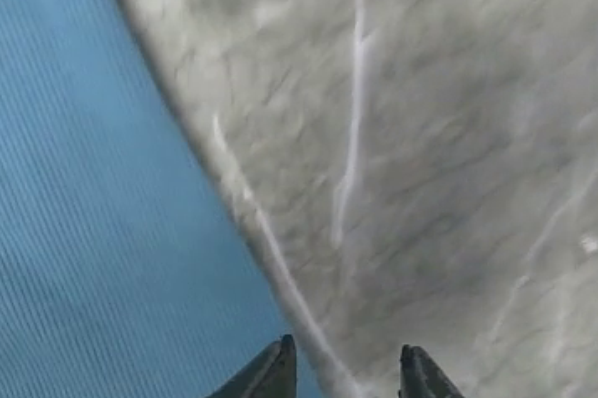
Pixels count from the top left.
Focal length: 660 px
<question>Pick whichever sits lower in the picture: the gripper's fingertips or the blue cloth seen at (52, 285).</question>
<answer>the gripper's fingertips</answer>
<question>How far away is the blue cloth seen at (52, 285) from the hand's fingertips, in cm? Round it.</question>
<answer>about 9 cm</answer>
